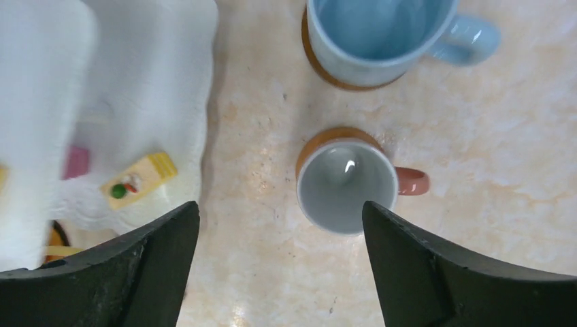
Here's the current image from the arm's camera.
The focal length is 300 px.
The camera sees pixel (262,240) at a depth of 0.319 m.
Comparing pixel (54,224) and the blue mug near (380,33), the smaller distance from the camera belongs to the blue mug near (380,33).
Straight-line distance, the blue mug near (380,33) to the pinkish mug near (347,187): 0.146 m.
In camera coordinates, pixel (107,245) has a depth of 0.090 m.
Taking depth into account, pixel (367,212) and pixel (367,126) are 0.163 m apart.
The distance of pixel (262,240) from pixel (9,226) is about 0.205 m.
In camera coordinates, the pinkish mug near (347,187) has a depth of 0.290 m.
